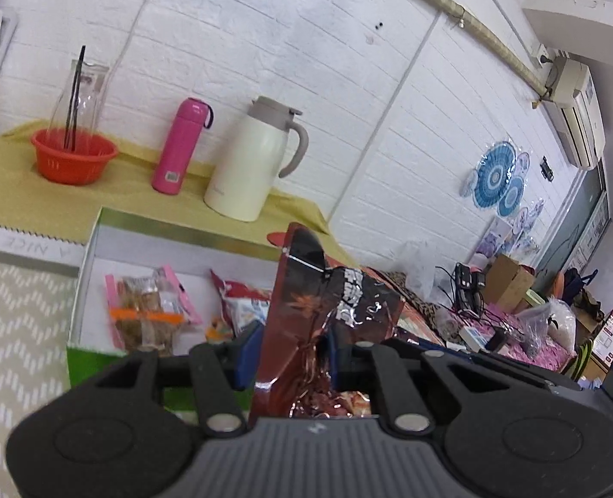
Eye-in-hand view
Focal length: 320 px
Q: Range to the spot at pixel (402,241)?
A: 112.9 centimetres
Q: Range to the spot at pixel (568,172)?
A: 153.6 centimetres
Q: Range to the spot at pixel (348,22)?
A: 64.2 centimetres
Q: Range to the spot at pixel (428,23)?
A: 71.1 centimetres
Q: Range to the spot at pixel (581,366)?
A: 104.6 centimetres
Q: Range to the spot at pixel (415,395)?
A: 6.9 centimetres
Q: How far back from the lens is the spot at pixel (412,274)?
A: 106.0 centimetres
